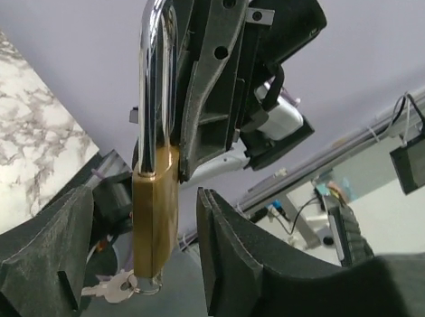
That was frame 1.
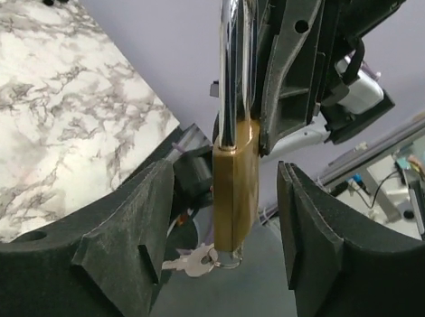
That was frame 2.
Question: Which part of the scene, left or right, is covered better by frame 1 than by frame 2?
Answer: right

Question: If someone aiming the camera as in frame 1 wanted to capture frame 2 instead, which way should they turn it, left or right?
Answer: left

